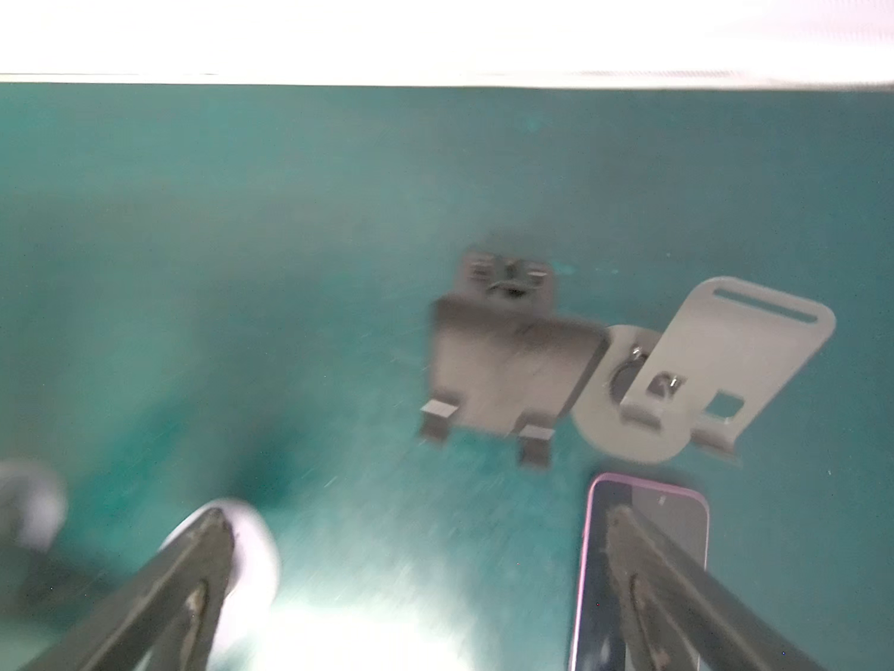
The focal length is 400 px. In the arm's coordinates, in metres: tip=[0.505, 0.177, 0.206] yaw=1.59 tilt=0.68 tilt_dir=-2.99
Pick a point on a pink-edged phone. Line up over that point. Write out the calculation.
Pink-edged phone: pixel (684, 519)
Spot straight below the gripper: (432, 450)
Gap right in the picture: about 0.161 m
Gap up in the picture: about -0.037 m
Picture right, in the arm's axes = (cos(yaw), sin(yaw)) = (cos(1.59), sin(1.59)) = (-0.019, 1.000)
Picture up, in the arm's axes = (-sin(yaw), cos(yaw)) = (-1.000, -0.019)
Move = gap right * picture right + gap up * picture up = 0.161 * (-0.019, 1.000) + (-0.037) * (-1.000, -0.019) = (0.034, 0.162) m
New position = tip + move = (0.505, 0.177) + (0.034, 0.162) = (0.539, 0.339) m
Distance to move = sqrt(0.034^2 + 0.162^2) = 0.166 m
Lined up before the move (within 0.02 m)? 0.166 >= 0.02, so no
